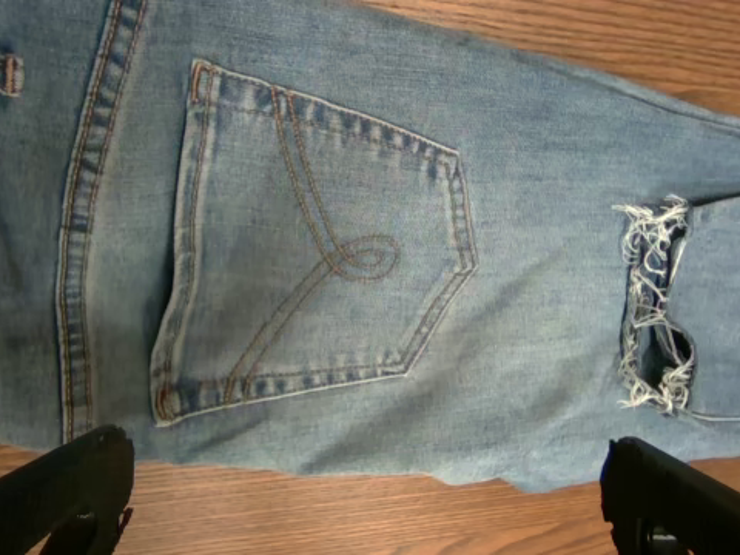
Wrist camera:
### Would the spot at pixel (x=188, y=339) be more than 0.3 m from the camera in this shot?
No

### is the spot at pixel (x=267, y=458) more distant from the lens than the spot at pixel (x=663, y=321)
No

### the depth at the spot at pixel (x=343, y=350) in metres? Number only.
0.239

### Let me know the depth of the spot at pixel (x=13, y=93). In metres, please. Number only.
0.172

